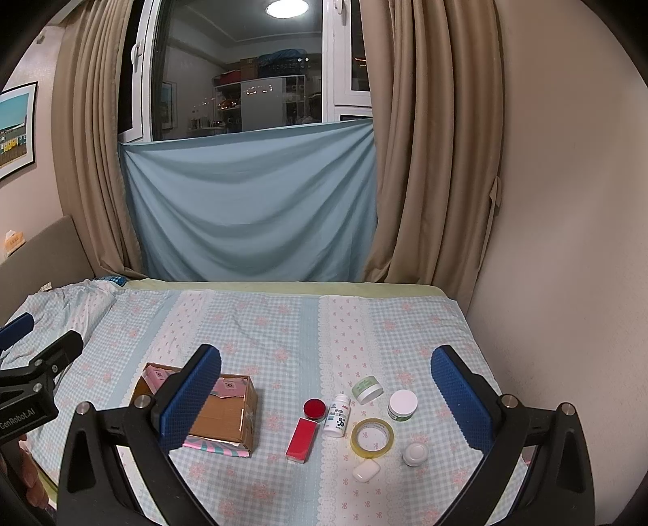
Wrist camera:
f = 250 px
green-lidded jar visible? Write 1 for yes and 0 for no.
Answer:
1
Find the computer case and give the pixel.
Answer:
I can't spot any computer case.
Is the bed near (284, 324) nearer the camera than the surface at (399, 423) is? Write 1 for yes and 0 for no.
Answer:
0
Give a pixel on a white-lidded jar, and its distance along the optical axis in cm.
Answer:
(402, 405), 48.0 centimeters
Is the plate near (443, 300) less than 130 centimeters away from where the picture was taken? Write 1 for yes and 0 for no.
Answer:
I can't answer that: there isn't a plate in the photo.
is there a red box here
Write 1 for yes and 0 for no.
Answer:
1
